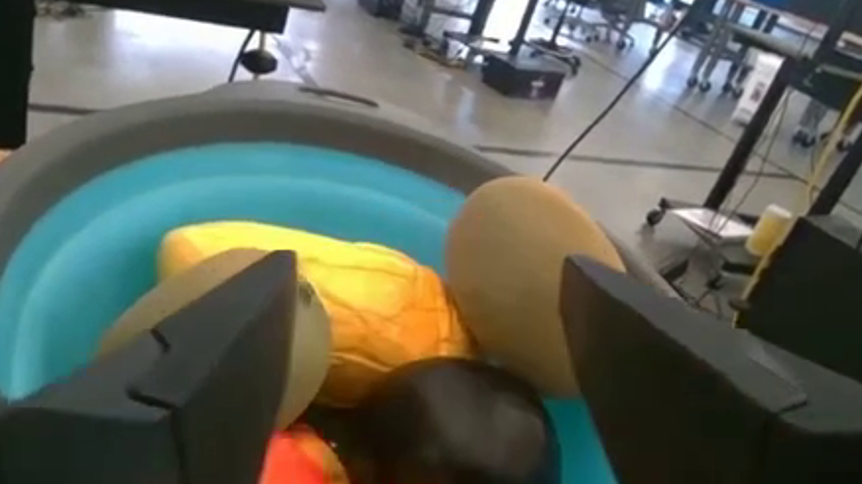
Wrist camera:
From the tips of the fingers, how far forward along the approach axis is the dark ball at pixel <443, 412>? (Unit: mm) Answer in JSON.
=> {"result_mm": 39}
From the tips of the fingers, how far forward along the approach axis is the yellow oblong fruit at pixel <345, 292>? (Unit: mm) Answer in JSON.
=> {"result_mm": 78}
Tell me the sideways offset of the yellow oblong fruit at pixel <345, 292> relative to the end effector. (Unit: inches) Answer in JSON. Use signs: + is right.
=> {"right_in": -0.9}
